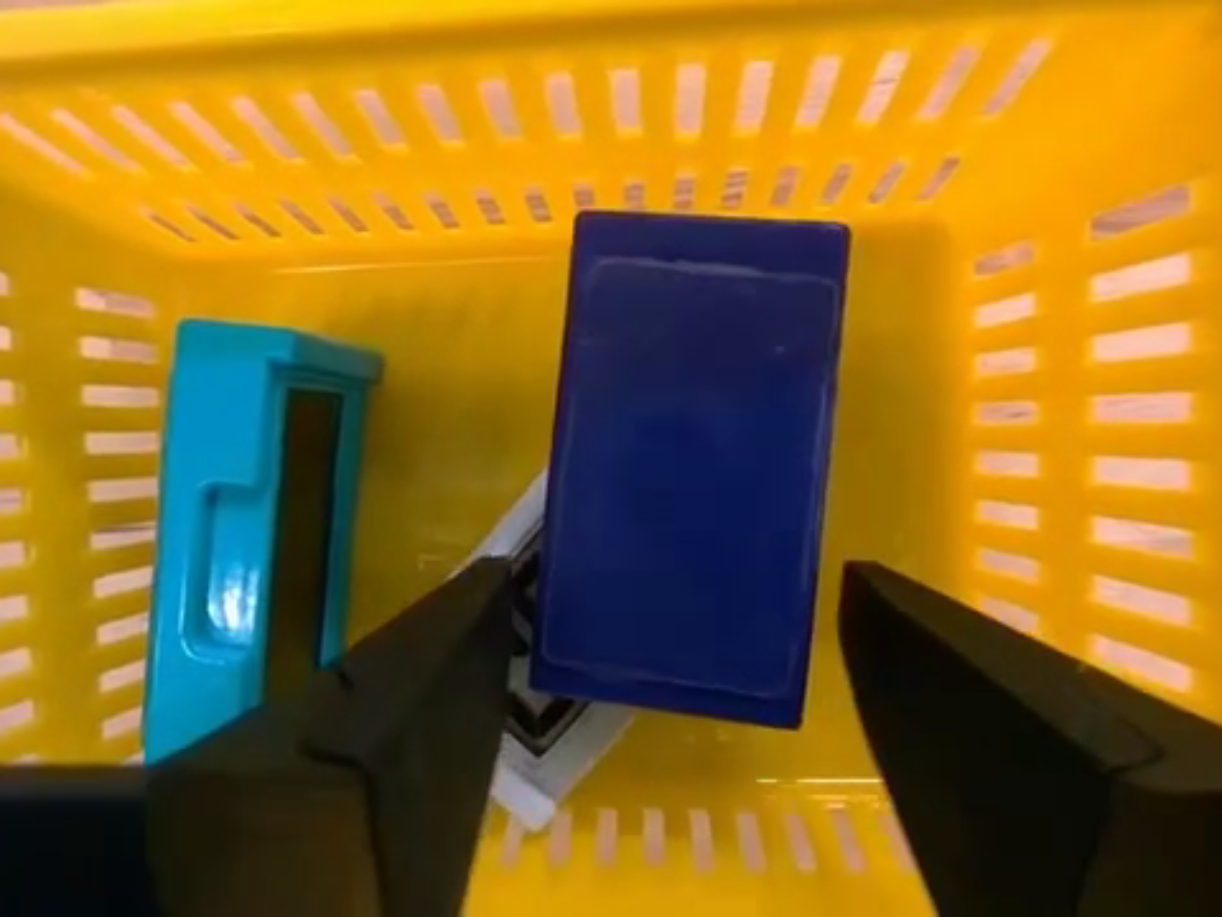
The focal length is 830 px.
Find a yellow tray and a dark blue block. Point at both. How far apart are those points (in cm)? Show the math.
Yellow tray: pixel (1205, 383), depth: about 8.2 cm
Dark blue block: pixel (688, 459), depth: about 9.4 cm
Offset in the image plane: about 5.1 cm
Depth offset = 9.4 - 8.2 = 1.2 cm
Total distance = sqrt(offset in the image plane^2 + depth offset^2) = sqrt(5.1^2 + 1.2^2) = 5.2 cm
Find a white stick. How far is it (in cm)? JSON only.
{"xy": [540, 727], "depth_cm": 12.0}
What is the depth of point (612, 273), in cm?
9.5
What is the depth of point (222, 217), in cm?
11.9
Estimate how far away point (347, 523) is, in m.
0.131
